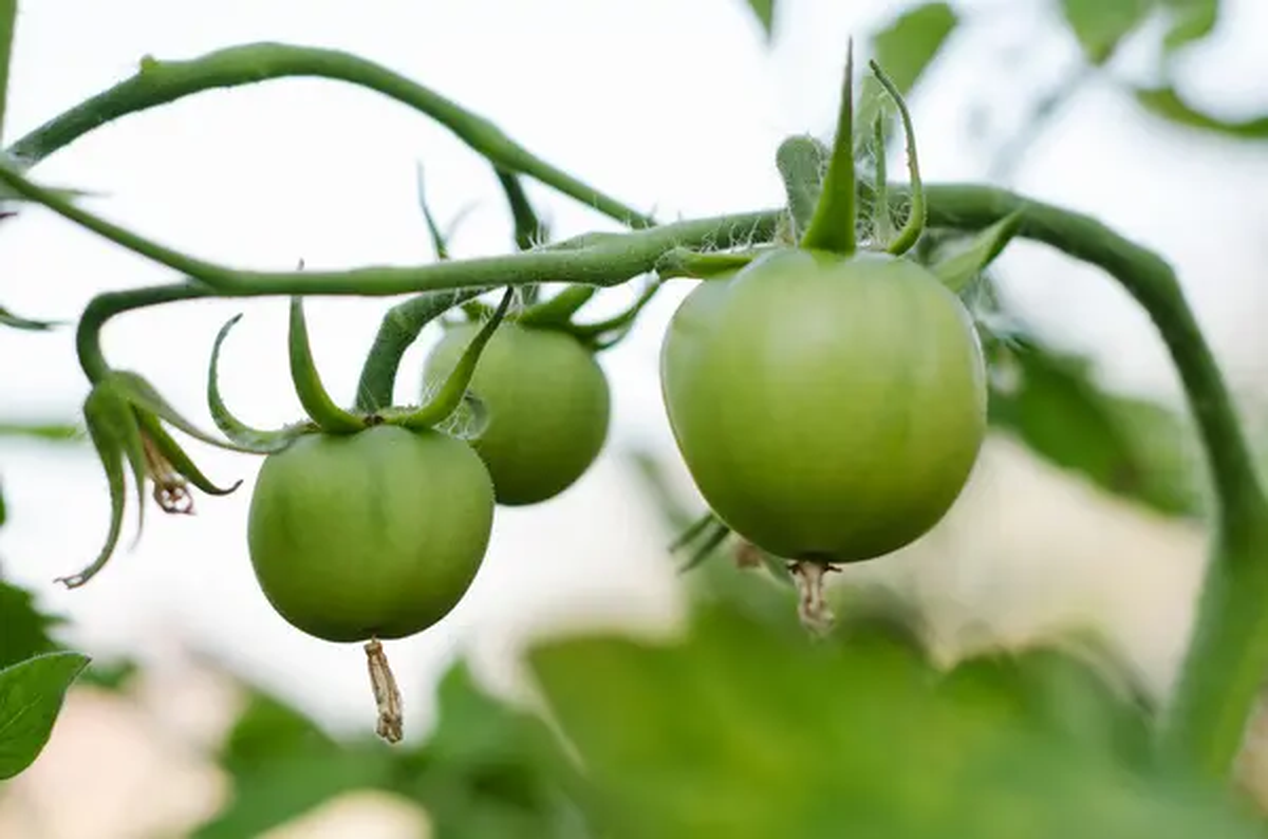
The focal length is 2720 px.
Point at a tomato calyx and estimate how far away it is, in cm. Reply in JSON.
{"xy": [337, 413], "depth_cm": 35.6}
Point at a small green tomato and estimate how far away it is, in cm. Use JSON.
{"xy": [368, 531], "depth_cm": 35.4}
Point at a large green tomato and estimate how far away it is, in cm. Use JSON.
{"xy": [827, 402], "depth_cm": 32.7}
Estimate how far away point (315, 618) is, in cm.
35.7
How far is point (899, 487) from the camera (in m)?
0.33
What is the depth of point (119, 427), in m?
0.33
